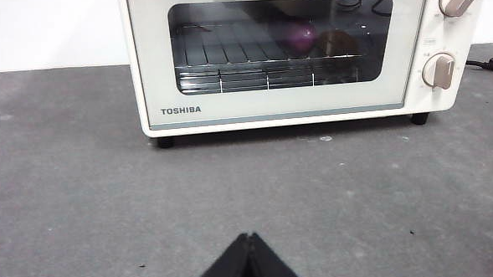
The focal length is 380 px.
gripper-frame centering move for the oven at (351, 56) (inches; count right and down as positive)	(4.3, -1.7)
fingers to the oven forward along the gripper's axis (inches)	12.5
